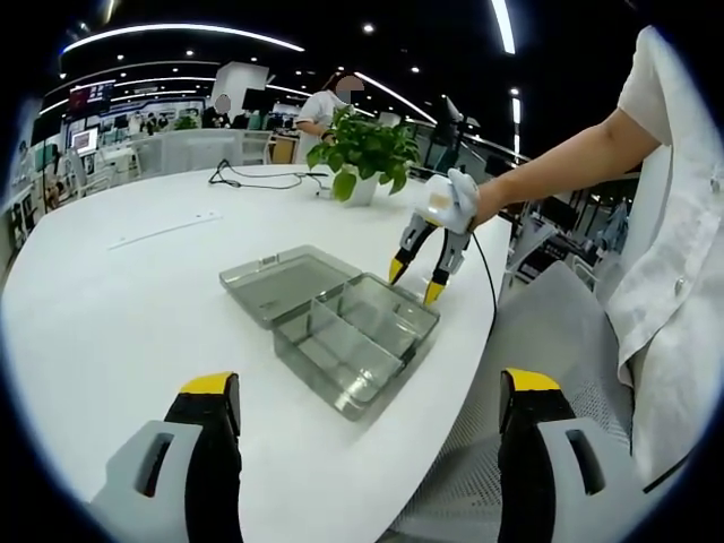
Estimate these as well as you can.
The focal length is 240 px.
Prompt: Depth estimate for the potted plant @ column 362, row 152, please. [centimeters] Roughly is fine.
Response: Around 63 centimeters

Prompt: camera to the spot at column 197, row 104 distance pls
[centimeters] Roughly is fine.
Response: Around 306 centimeters

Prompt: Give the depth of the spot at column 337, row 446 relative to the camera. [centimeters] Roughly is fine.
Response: Around 16 centimeters

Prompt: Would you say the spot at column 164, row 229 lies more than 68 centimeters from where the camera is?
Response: No

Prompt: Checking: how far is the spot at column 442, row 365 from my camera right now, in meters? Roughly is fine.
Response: Around 0.27 meters

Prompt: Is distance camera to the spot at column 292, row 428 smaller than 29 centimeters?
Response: Yes

